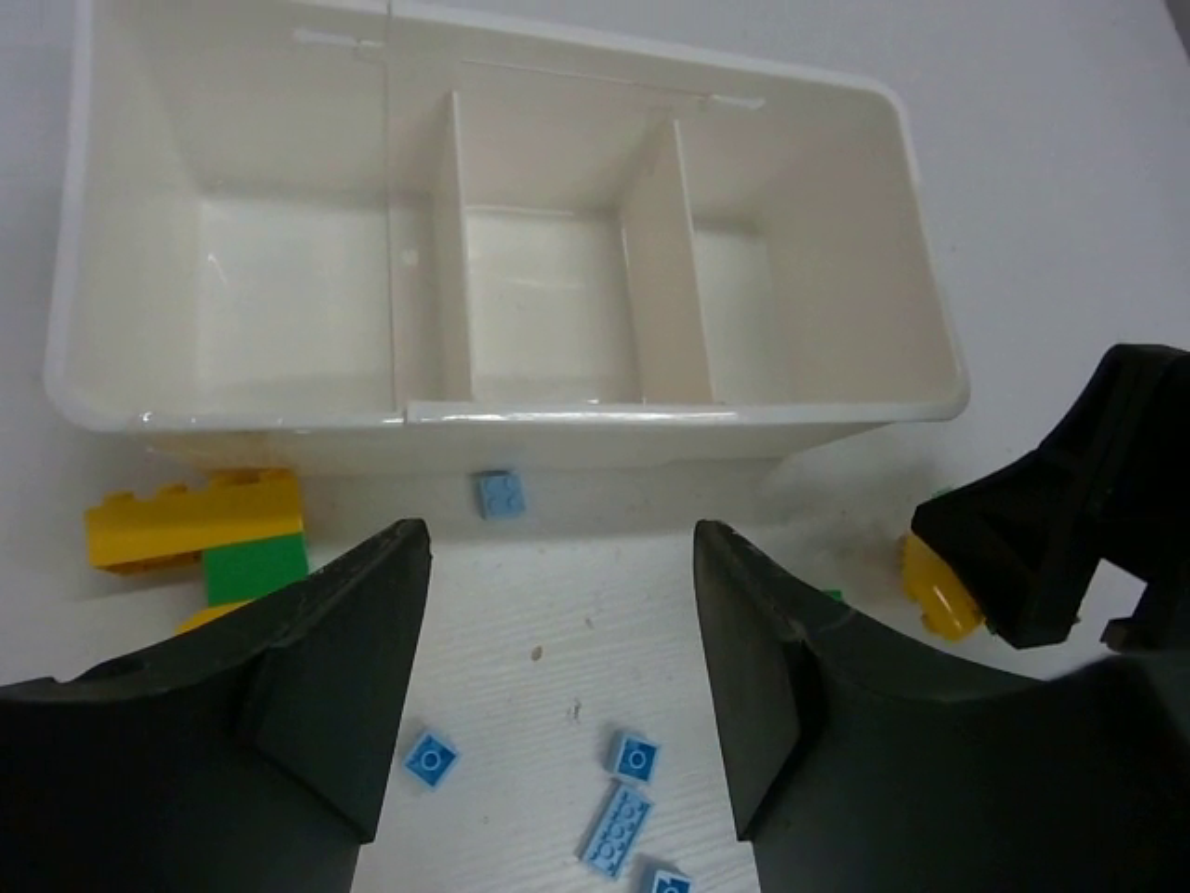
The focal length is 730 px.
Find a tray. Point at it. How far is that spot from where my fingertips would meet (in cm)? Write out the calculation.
Where the fingertips would meet: at (570, 536), depth ~ 14.9 cm
Tray: at (504, 412), depth ~ 20.8 cm
Ahead = object depth - fingertip depth = 20.8 - 14.9 = 5.9 cm
Right of the fingertips ~ -2.1 cm
Down from the fingertips ~ -2.9 cm
Distance = sqrt(ahead**2 + right**2 + down**2) = sqrt(5.9**2 + (-2.1)**2 + (-2.9)**2) = 6.9 cm
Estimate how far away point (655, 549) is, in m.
0.313
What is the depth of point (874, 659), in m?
0.078
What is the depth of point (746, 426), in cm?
24.1
